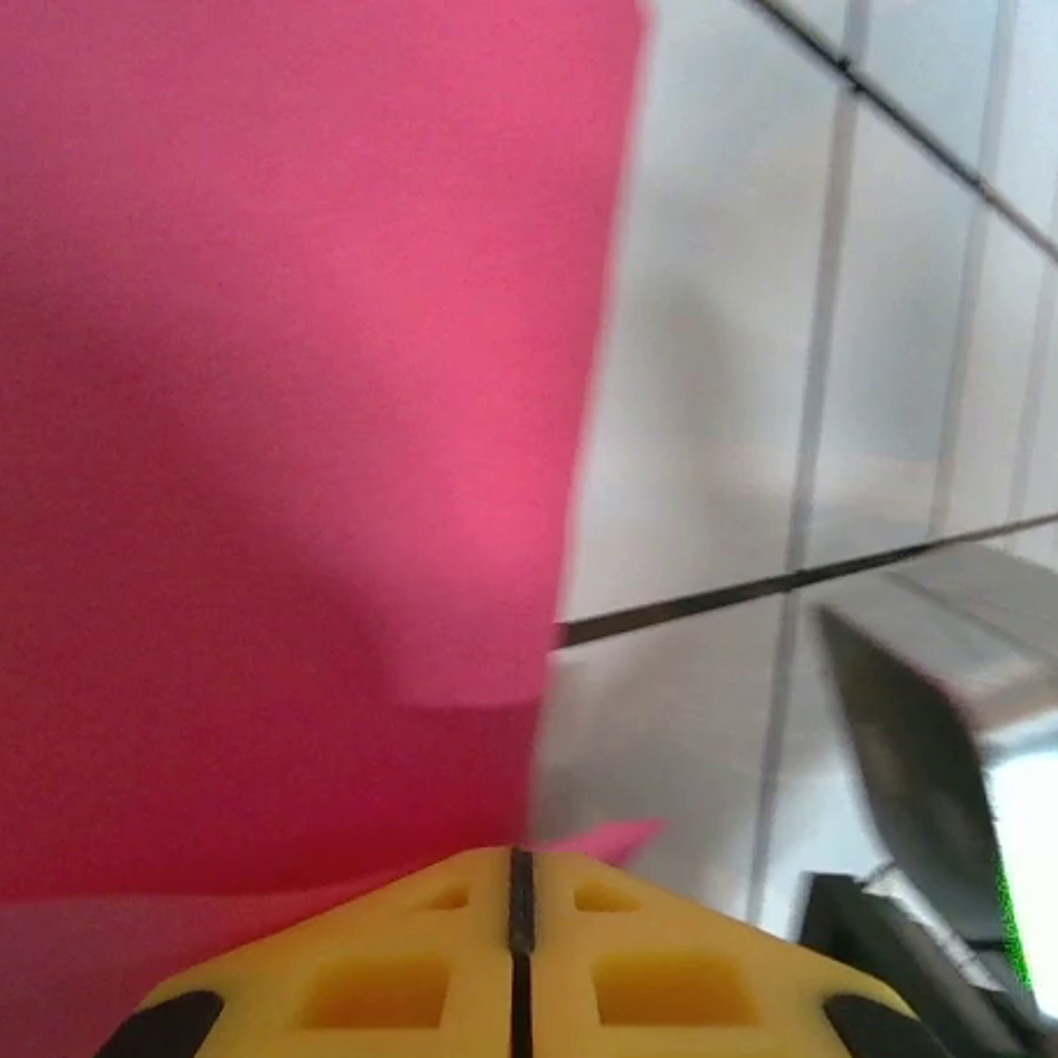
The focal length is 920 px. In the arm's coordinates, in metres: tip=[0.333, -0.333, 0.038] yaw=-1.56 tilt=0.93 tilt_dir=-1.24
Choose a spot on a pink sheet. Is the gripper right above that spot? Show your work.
Pink sheet: at (193, 311)
Going straight down, the gripper lands at: (364, 825)
Error right in the image ≈ -0.018 m
Error up in the image ≈ 0.057 m
Image right, in the arm's axes = (cos(yaw), sin(yaw)) = (cos(-1.56), sin(-1.56)) = (0.011, -1.000)
Image up, in the arm's axes = (-sin(yaw), cos(yaw)) = (1.000, 0.011)
Move = error right · image right + error up · image up = -0.018 · (0.011, -1.000) + 0.057 · (1.000, 0.011) = (0.057, 0.019) m
Target = tip + move = (0.333, -0.333) + (0.057, 0.019) = (0.390, -0.314) m
Length of the move = √(0.057² + 0.019²) = 0.060 m
Lined up (within 0.02 m)? 0.060 ≥ 0.02, so no
